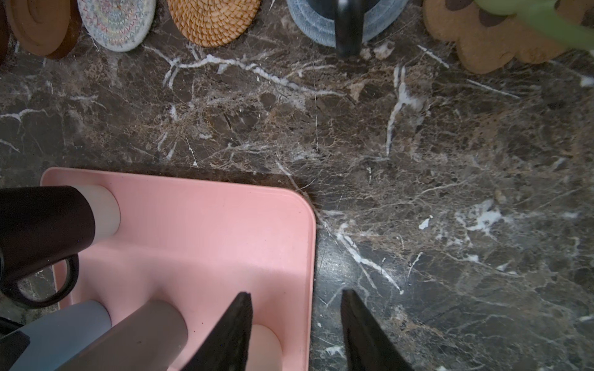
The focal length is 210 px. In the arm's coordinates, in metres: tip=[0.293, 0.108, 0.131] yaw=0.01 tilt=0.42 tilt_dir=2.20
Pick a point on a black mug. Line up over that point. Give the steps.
Black mug: at (54, 220)
Spot straight below the gripper: (325, 221)
Offset right in the picture ≈ -0.262 m
Offset up in the picture ≈ 0.004 m
Picture right, in the arm's axes = (cos(yaw), sin(yaw)) = (cos(0.01), sin(0.01)) = (1.000, 0.010)
Picture up, in the arm's axes = (-sin(yaw), cos(yaw)) = (-0.010, 1.000)
Move = offset right × picture right + offset up × picture up = -0.262 × (1.000, 0.010) + 0.004 × (-0.010, 1.000) = (-0.262, 0.001) m
New position = tip + move = (0.293, 0.108) + (-0.262, 0.001) = (0.031, 0.109) m
Distance to move = √((-0.262)² + 0.001²) = 0.262 m
Lined up before the move (within 0.02 m)? 0.262 ≥ 0.02, so no
